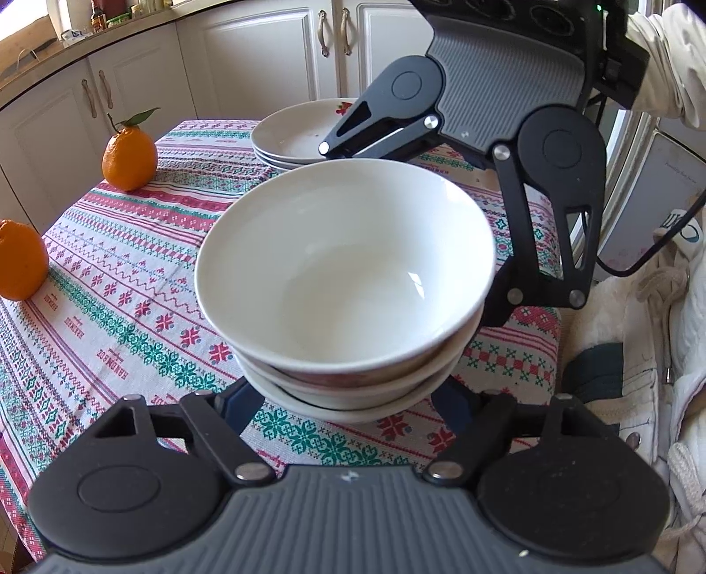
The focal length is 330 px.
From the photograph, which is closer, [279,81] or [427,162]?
[427,162]

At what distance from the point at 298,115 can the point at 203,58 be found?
894 mm

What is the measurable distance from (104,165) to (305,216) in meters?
0.337

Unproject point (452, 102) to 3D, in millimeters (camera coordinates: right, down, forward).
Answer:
(48, -93, 132)

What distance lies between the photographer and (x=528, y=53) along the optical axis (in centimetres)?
9.8

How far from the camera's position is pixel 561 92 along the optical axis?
0.099m

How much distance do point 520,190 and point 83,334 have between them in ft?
1.003

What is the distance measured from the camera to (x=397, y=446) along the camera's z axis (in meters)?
0.154

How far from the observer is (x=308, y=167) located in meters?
0.143

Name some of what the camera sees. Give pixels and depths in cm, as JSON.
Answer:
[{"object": "desk", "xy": [110, 318], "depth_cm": 21.1}]

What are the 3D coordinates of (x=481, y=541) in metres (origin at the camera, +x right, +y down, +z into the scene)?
(0.021, 0.039, 0.040)

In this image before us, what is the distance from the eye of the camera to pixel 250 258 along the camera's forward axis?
13.4cm

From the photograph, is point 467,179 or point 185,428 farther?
point 467,179

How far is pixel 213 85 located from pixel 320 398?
1222 millimetres

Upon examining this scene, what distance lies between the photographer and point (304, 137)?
0.354 metres

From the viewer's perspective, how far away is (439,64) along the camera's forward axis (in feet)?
0.432

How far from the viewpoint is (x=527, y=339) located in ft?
0.611

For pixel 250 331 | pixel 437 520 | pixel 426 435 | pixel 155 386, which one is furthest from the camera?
pixel 155 386
